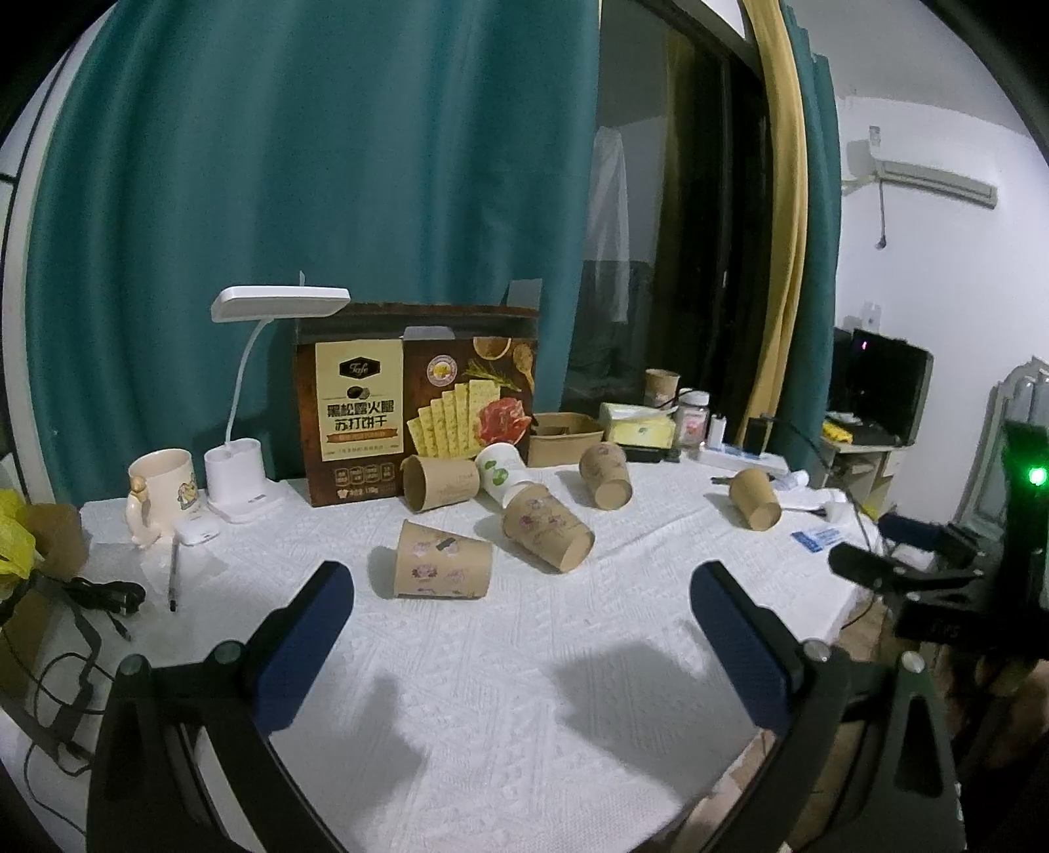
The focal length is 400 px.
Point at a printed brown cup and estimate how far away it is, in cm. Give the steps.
Location: (537, 520)
Opposite edges: (512, 499), (580, 562)
Size in pixels = √((580 - 512)² + (562 - 499)²) = 93 px
Actual size ≈ 10.0 cm
Distance = focal length × actual size / size in pixels = 400 × 10.0 / 93 = 43.0 cm
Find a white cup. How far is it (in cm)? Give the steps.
Location: (500, 466)
Opposite edges: (483, 488), (520, 455)
Size in pixels = √((520 - 483)² + (488 - 455)²) = 50 px
Actual size ≈ 6.7 cm
Distance = focal length × actual size / size in pixels = 400 × 6.7 / 50 = 53.6 cm
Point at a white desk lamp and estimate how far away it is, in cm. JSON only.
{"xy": [242, 493], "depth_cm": 44.2}
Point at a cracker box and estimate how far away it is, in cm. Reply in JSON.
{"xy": [391, 380], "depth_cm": 48.1}
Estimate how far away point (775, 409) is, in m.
1.070
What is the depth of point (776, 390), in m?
1.046
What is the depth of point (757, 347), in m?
1.047
